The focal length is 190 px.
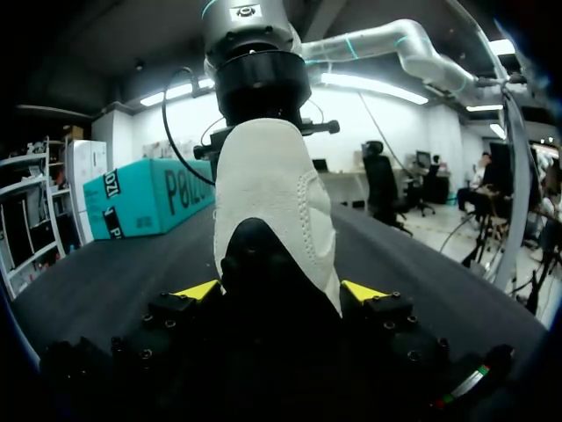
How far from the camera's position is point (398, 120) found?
312.9 centimetres

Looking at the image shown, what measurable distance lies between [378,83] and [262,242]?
154.39 inches

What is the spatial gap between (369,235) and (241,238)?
214 mm

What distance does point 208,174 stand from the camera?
64.8 cm

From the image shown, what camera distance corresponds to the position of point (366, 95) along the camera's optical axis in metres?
2.954

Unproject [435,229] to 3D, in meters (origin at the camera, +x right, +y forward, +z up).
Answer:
(2.123, 1.896, -0.196)

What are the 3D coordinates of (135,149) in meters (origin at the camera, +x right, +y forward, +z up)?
(-2.981, 2.742, 1.360)

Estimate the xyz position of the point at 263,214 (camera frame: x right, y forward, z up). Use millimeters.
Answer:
(-7, 78, 0)

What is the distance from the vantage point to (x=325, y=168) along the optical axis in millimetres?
2896

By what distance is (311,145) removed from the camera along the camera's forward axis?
306.4 centimetres

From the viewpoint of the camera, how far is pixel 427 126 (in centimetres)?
320.8

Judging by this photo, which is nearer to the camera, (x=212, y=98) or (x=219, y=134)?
(x=219, y=134)

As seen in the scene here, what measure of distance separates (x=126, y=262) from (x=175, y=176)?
0.251m

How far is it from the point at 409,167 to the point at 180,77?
486.6cm

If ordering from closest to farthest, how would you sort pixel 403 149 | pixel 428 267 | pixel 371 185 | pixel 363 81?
pixel 428 267 < pixel 371 185 < pixel 363 81 < pixel 403 149

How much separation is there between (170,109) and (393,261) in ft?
12.917

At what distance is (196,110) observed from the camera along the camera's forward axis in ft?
8.930

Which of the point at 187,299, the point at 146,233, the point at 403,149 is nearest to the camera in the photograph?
the point at 187,299

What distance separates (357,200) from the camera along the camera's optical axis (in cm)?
334.6

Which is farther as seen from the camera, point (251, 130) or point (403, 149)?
point (403, 149)

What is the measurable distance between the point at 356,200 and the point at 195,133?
126.46 inches

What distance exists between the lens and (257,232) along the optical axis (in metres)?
0.076

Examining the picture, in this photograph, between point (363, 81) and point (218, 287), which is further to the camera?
point (363, 81)
